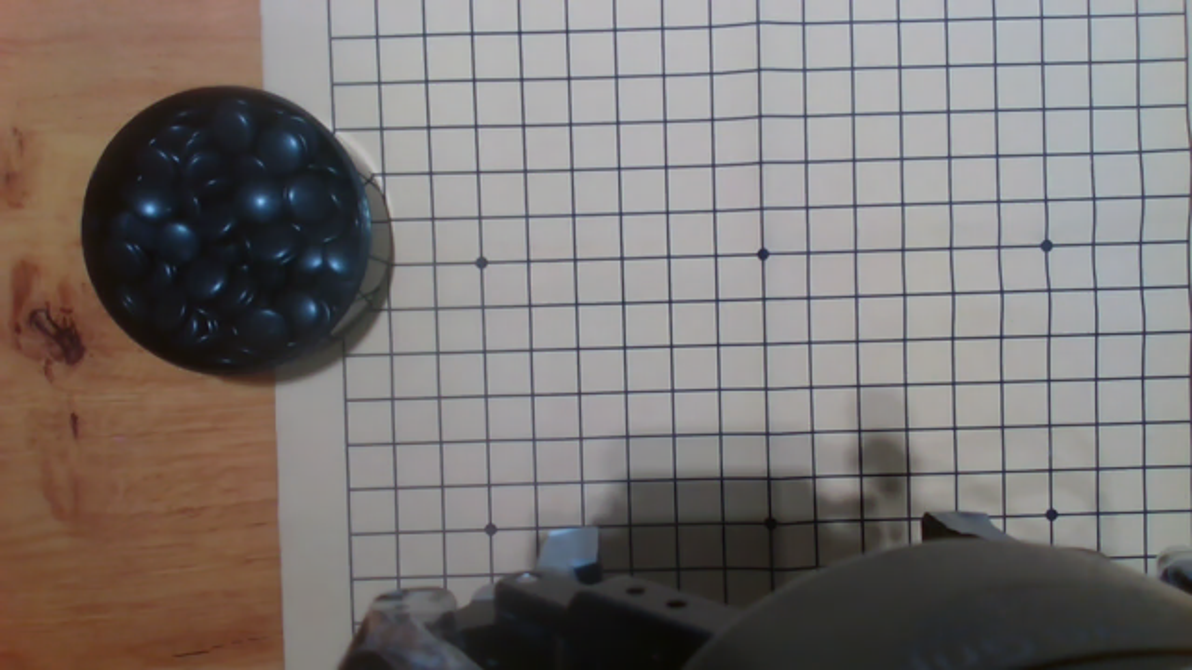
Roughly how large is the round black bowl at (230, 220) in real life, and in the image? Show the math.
True size ≈ 13.0 cm
Edges: (82, 229), (371, 229)
Apparent size = 371 - 82 = 289 px
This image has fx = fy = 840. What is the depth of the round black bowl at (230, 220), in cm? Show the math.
Distance from the camera = focal length * true size / apparent size = 840 * 13.0 / 289 = 37.8 cm
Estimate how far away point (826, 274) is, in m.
0.423
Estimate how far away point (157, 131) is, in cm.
38.5
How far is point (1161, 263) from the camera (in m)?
0.421
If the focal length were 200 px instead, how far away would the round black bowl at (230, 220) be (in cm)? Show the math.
Distance from the camera = focal length * true size / apparent size = 200 * 13.0 / 289 = 9.0 cm
